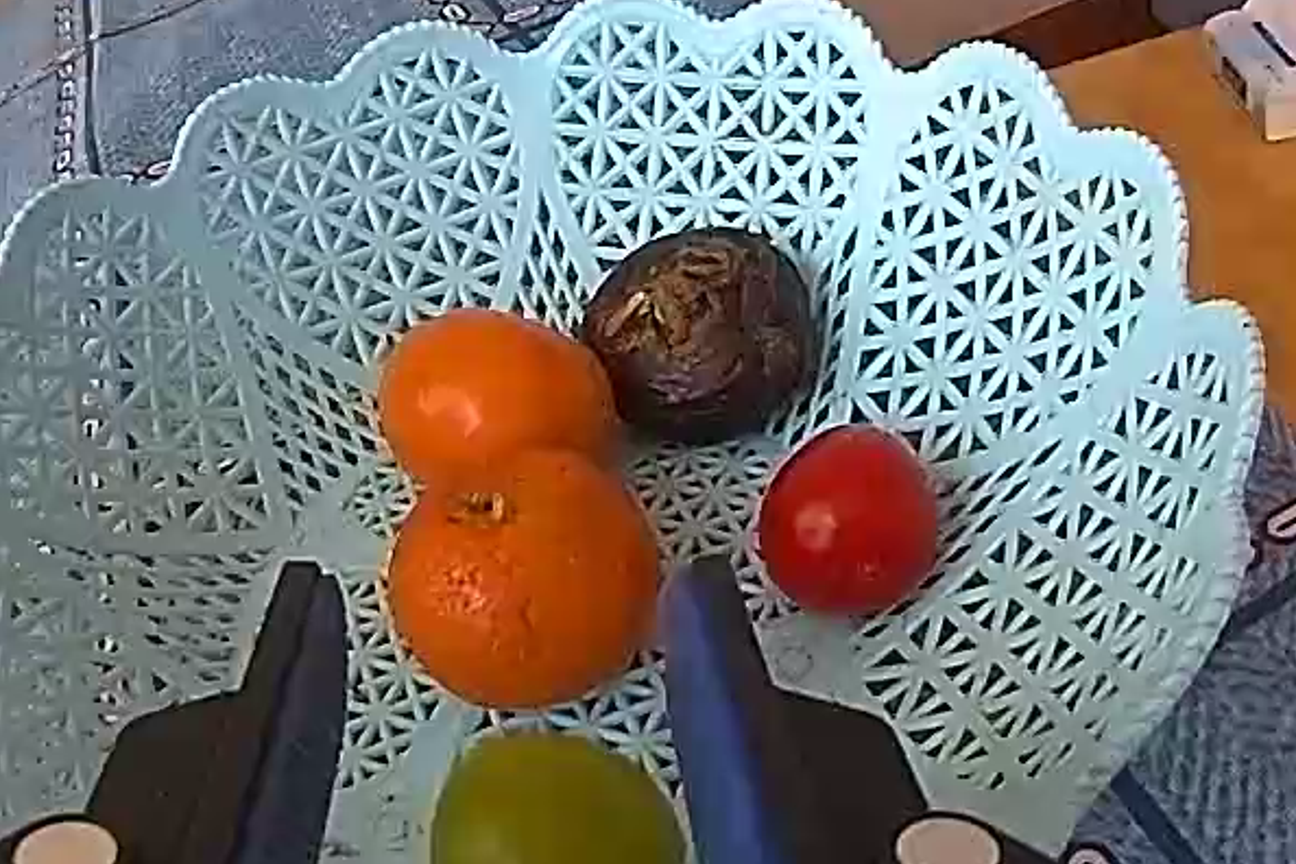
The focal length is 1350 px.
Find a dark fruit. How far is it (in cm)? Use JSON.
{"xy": [705, 304], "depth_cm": 22.3}
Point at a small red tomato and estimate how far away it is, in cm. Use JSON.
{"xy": [847, 516], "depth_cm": 18.4}
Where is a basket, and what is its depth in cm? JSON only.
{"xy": [84, 391], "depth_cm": 24.0}
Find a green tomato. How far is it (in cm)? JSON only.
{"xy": [557, 849], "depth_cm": 12.7}
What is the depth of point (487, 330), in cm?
21.7
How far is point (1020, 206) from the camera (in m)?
0.21
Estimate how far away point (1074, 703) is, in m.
0.14
